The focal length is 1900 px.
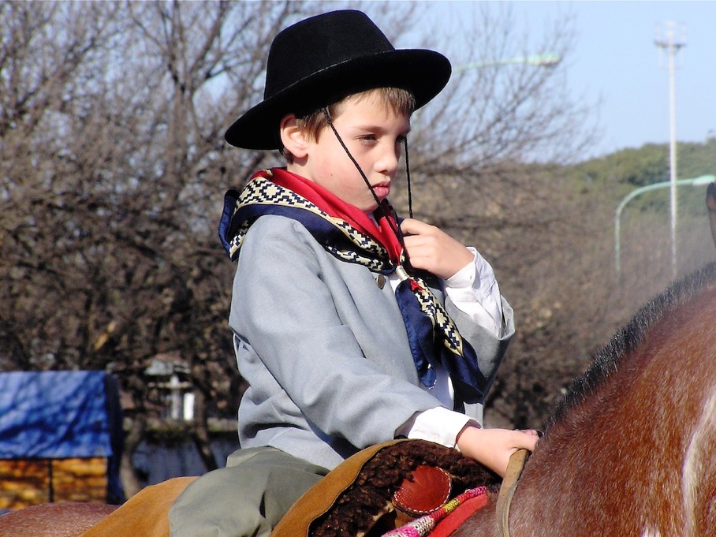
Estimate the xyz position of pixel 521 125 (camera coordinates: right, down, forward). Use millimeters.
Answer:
(1814, -1582, 21019)

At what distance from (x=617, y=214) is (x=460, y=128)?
13246mm

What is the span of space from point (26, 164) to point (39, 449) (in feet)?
7.56

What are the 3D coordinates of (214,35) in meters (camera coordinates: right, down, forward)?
(-1.40, -2.27, 18.53)

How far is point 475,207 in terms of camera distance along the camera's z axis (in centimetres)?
2149

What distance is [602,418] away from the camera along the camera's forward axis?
3179 millimetres

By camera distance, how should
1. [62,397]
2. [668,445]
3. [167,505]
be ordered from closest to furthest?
1. [668,445]
2. [167,505]
3. [62,397]

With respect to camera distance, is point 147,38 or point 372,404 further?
point 147,38

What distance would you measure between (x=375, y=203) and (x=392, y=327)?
44 centimetres

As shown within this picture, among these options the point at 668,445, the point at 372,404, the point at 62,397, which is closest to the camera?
the point at 668,445

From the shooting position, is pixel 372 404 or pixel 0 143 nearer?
pixel 372 404

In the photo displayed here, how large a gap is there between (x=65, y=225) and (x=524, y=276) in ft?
29.5

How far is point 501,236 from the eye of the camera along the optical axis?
2207 cm

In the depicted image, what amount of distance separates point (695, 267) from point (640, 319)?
152mm

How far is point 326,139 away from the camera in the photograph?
4.56 meters

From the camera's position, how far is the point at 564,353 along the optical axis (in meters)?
27.4

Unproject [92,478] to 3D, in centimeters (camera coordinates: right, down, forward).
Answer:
(-208, 165, 1492)

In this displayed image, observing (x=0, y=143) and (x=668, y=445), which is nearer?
(x=668, y=445)

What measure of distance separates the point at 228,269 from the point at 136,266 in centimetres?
96

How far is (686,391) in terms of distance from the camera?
2799 mm

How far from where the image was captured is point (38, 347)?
18225mm

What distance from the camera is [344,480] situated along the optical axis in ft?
11.5

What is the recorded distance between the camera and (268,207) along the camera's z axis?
4380 mm
